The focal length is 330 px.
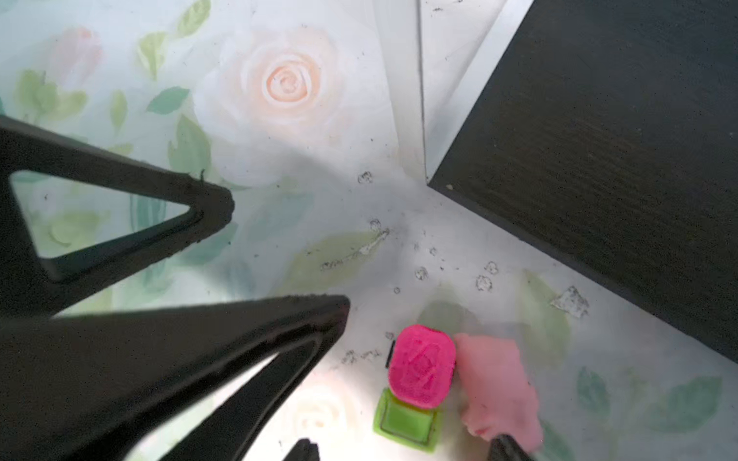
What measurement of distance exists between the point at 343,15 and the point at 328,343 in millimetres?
184

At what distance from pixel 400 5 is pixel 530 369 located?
14.4cm

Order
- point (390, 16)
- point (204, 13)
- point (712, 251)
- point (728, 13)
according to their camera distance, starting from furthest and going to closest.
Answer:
point (204, 13) > point (728, 13) > point (712, 251) > point (390, 16)

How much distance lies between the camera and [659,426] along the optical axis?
0.13 m

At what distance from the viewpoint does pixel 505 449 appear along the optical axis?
0.258 feet

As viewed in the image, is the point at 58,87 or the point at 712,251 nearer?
the point at 712,251

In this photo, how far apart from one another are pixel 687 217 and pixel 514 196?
3.01 inches

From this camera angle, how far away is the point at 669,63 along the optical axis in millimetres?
156

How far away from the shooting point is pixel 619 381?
0.14m

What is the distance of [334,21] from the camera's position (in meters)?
0.21

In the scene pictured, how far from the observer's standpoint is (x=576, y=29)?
0.17 metres

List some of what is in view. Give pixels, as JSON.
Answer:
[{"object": "pink pig", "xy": [496, 390]}]

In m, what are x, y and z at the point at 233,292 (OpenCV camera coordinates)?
(-0.071, 0.032, 0.178)

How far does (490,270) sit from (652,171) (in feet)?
0.28

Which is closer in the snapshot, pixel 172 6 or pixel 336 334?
pixel 336 334

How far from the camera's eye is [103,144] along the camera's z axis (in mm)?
212

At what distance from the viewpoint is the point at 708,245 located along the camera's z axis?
13.4 cm

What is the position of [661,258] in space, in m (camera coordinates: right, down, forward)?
(0.131, 0.012, 0.136)
